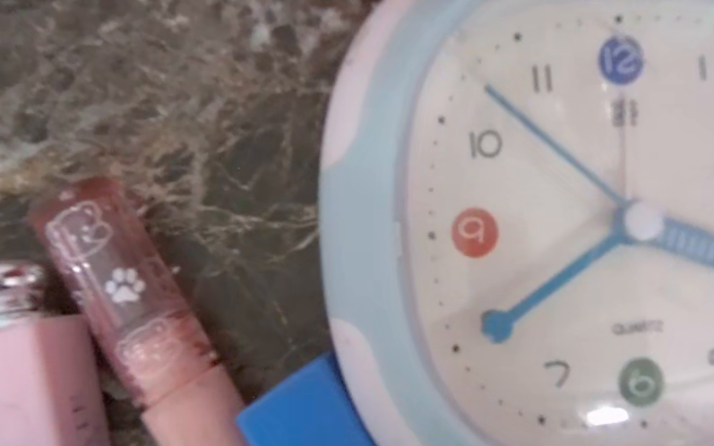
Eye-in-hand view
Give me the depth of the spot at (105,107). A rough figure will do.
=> Approximately 137 mm.
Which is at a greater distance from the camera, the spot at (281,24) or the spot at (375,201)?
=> The spot at (281,24).
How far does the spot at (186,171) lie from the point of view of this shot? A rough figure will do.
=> Approximately 135 mm.
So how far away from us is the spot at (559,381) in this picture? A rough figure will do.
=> Approximately 93 mm.
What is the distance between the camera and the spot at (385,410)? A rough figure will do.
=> Approximately 96 mm.
